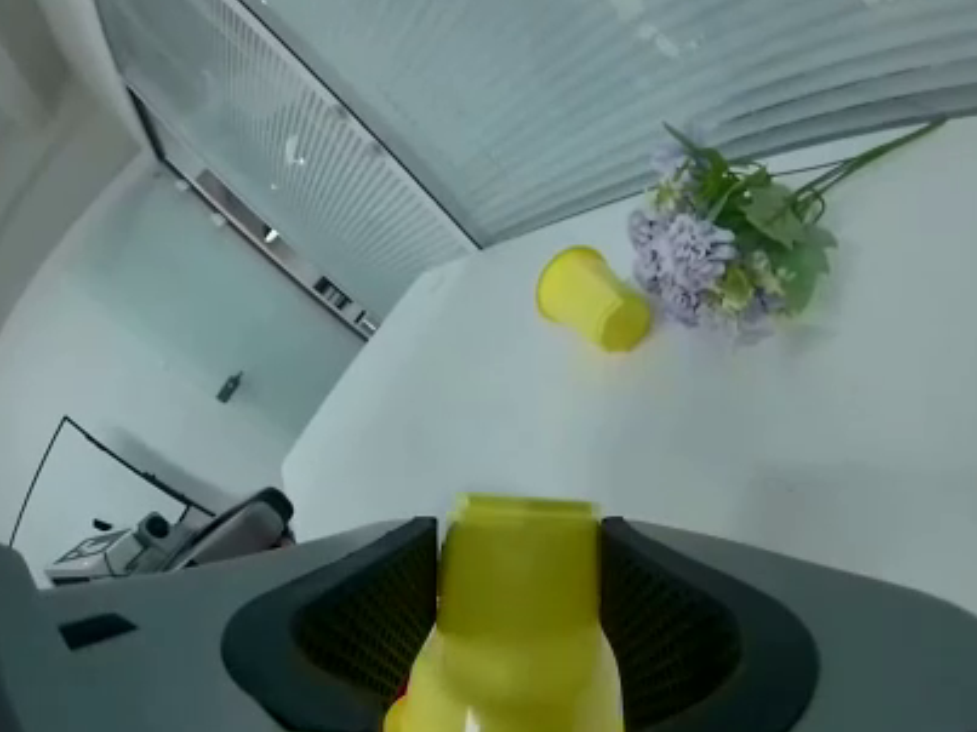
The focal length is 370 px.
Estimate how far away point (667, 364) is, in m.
0.247
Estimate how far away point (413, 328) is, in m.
0.688
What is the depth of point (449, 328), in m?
0.562
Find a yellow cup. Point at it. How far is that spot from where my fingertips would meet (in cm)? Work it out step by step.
Where the fingertips would meet: pixel (505, 510), depth ≈ 10.7 cm
Yellow cup: pixel (585, 296), depth ≈ 27.7 cm
Forward = object depth - fingertip depth = 27.7 - 10.7 = 17.0 cm
Right of the fingertips ≈ 5.0 cm
Down from the fingertips ≈ -8.5 cm
Straight-line distance = sqrt(forward^2 + right^2 + down^2) = sqrt(17.0^2 + 5.0^2 + (-8.5)^2) = 19.7 cm
